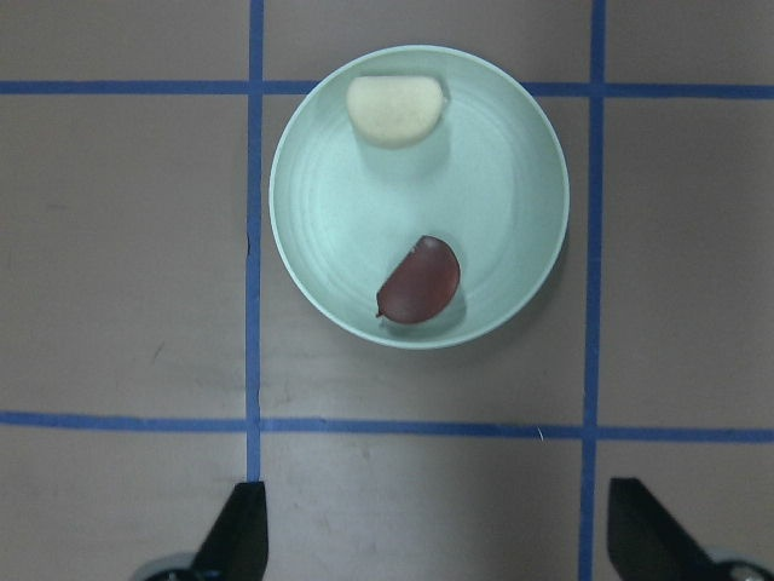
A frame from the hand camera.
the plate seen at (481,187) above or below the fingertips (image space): above
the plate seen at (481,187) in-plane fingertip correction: right by 5.2 cm, then up by 10.6 cm
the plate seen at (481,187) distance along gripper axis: 24.5 cm
